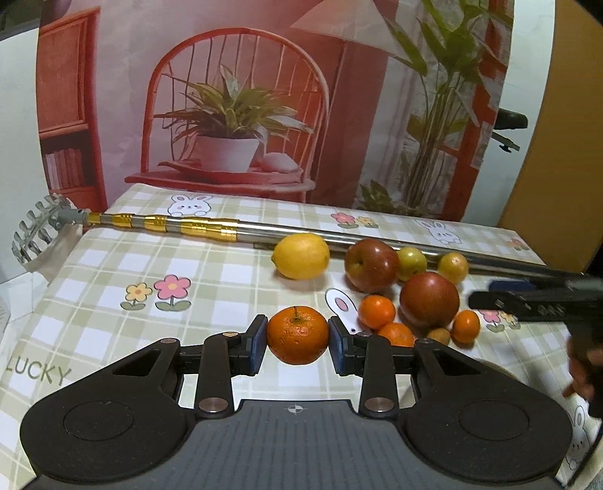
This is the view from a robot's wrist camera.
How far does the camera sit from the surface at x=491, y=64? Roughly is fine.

492 millimeters

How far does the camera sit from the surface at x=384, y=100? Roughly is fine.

561 millimeters

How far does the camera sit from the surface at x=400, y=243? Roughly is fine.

378 millimeters

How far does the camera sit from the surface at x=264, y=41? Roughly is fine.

451 millimeters

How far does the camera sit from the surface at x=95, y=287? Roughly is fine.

260 millimeters

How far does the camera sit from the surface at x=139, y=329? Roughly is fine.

233 millimeters

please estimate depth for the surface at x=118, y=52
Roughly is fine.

392 millimeters

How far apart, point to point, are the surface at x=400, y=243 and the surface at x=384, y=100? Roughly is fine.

394 millimeters

